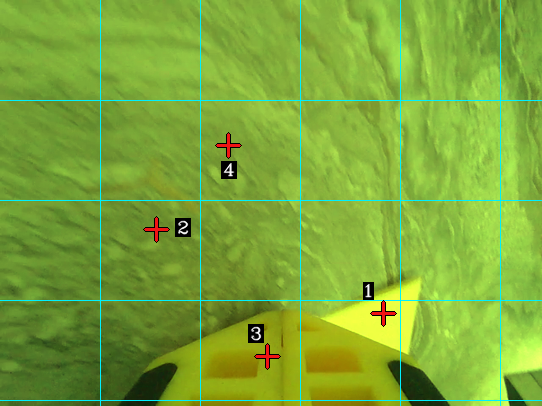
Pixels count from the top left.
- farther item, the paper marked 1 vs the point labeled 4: the paper marked 1
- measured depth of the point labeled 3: 0.066 m
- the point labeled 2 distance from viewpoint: 0.068 m
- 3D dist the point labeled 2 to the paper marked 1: 0.093 m
